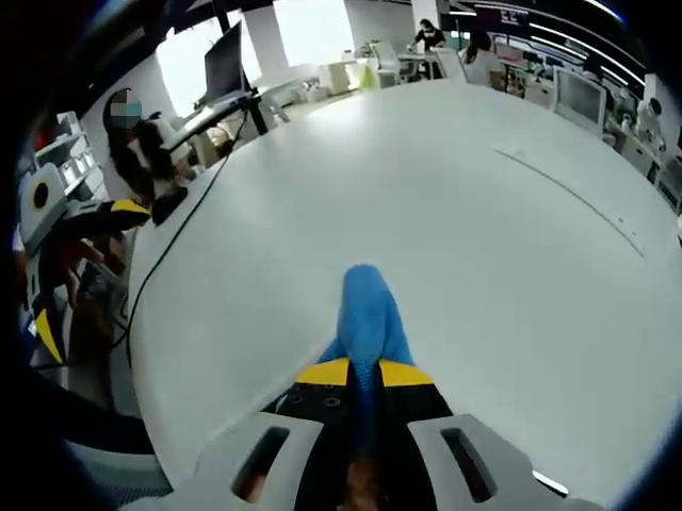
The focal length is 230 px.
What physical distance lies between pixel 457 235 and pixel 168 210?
485 mm

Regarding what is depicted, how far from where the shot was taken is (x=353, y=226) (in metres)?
0.21

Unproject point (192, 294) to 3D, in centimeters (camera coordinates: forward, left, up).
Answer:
(19.5, 17.1, -3.6)

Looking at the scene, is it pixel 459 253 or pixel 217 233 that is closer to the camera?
pixel 459 253

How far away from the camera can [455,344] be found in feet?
0.42

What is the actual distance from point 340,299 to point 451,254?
0.10m

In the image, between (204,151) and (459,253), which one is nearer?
(459,253)

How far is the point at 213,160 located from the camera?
1.83 metres

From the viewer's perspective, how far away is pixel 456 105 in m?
0.41

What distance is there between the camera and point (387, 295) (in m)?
0.14

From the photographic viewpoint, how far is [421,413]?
2.41 inches

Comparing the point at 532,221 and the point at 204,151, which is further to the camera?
the point at 204,151

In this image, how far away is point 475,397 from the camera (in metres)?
0.10

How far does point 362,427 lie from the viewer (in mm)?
84

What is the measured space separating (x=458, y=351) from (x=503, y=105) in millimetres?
678

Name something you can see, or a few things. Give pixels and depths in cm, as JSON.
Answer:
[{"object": "cleaning cloth", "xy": [368, 310], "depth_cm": 12.2}, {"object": "white desk", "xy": [480, 213], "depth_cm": 19.2}]

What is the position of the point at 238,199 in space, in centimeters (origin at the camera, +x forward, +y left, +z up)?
(28.4, 16.4, 8.7)

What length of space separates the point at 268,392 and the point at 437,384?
11.2cm
